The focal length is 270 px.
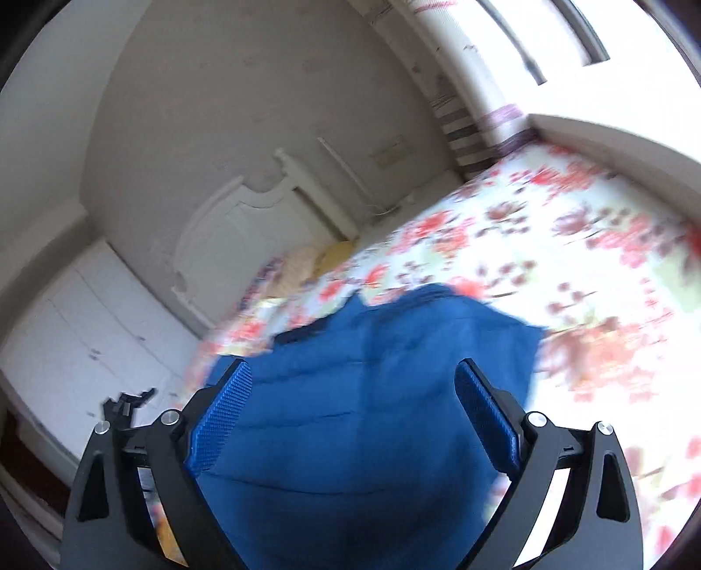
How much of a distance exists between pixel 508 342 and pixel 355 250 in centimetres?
100.1

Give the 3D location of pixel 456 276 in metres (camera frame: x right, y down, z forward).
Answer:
(0.123, -0.018, 0.309)

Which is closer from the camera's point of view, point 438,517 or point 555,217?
point 438,517

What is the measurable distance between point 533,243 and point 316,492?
12.94 inches

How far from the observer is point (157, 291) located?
1.975m

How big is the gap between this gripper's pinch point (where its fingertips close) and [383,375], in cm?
14.3

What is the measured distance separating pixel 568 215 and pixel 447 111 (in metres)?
0.679

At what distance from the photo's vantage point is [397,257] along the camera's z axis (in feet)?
1.509

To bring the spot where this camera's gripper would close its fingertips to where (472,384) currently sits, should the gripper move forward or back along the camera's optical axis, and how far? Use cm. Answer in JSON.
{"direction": "back", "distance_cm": 3.8}

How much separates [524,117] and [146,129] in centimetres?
194.0

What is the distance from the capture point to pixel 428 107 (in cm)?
93.2

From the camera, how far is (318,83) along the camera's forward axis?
93.4cm

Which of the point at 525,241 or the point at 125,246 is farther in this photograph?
the point at 125,246

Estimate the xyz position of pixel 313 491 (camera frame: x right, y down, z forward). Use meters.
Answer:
(-0.036, 0.181, 0.196)

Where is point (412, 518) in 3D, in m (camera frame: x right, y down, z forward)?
(0.039, 0.149, 0.129)

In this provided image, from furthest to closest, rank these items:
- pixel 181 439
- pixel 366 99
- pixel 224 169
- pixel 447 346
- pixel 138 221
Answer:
pixel 138 221
pixel 224 169
pixel 366 99
pixel 447 346
pixel 181 439

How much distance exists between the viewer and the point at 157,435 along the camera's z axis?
0.180 feet

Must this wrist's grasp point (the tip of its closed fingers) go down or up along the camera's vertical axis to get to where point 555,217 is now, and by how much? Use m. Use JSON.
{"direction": "up", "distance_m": 0.121}

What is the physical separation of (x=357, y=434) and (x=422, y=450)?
0.072m

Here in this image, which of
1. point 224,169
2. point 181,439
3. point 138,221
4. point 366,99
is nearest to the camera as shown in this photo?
point 181,439

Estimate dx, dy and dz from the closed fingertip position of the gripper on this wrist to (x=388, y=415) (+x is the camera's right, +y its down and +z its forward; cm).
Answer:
(3.0, 7.1, 8.9)

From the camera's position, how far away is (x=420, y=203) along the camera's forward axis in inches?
39.56

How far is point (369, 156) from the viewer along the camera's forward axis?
1.118 metres

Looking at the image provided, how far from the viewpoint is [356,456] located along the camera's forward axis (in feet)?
0.665

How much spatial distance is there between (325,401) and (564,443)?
0.267 m

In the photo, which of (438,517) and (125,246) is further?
(125,246)

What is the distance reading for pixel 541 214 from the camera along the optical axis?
0.261m
